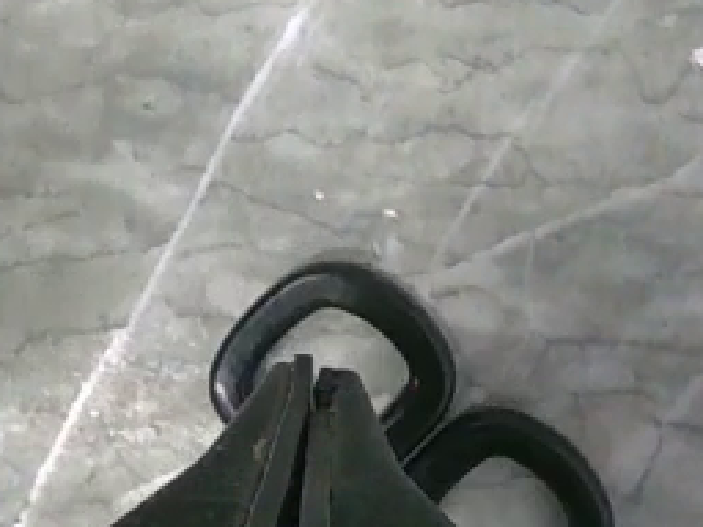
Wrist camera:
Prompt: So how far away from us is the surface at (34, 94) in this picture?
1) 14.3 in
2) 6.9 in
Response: 2)

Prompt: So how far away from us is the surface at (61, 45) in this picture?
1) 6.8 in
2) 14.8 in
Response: 1)

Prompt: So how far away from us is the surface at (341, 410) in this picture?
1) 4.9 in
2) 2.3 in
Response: 1)

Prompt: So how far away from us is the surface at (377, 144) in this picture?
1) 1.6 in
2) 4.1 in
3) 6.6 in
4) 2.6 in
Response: 3)

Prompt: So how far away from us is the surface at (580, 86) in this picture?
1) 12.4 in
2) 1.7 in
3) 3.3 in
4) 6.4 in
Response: 4)

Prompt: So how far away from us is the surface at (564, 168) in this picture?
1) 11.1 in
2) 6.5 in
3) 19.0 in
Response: 2)

